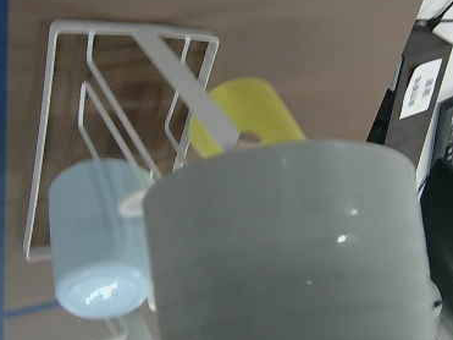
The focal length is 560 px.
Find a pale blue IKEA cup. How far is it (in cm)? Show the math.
Location: (98, 246)
Opposite edges: (99, 160), (101, 318)
Span in pixels = sqrt((101 - 99)^2 + (318 - 160)^2) = 158 px
Real span ≈ 10.0 cm
Distance from the camera = focal length * real span / span in pixels = 560 * 10.0 / 158 = 35.4 cm
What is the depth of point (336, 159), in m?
0.116
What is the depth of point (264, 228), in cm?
10.8
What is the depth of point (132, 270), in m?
0.340
